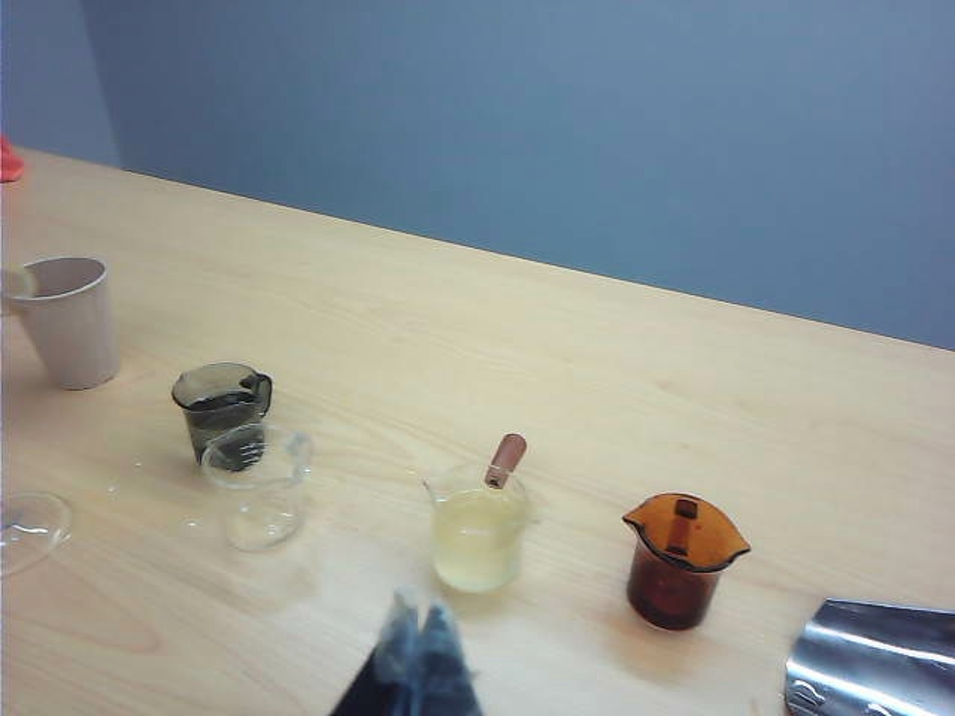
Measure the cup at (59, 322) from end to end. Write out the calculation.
Physical span ≈ 10.9 cm
Endpoints: (51, 258), (69, 388)
Apparent span = sqrt((69 - 51)^2 + (388 - 258)^2) = 131 px
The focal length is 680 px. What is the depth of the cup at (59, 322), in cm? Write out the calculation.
Depth = focal length * physical span / apparent span = 680 * 10.9 / 131 = 56.6 cm
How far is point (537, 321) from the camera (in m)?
0.708
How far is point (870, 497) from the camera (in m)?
0.519
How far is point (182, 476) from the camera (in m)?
0.497
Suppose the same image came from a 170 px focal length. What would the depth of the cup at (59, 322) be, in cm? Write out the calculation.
Depth = focal length * physical span / apparent span = 170 * 10.9 / 131 = 14.1 cm
